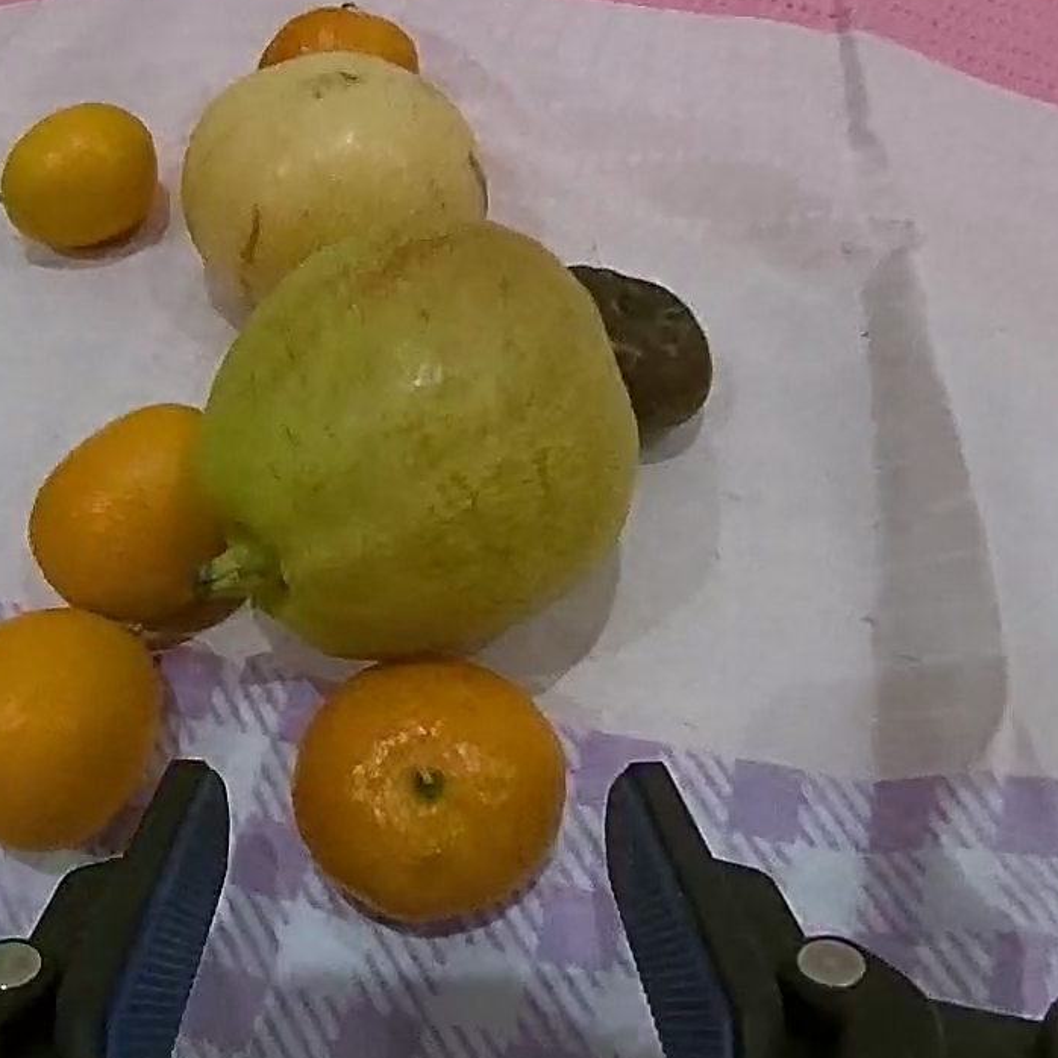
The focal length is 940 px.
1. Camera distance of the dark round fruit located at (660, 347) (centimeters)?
16.0 cm
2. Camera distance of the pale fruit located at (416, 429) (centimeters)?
10.9 cm
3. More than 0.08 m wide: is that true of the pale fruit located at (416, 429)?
no
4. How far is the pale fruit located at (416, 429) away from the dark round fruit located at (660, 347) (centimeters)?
7.1 cm
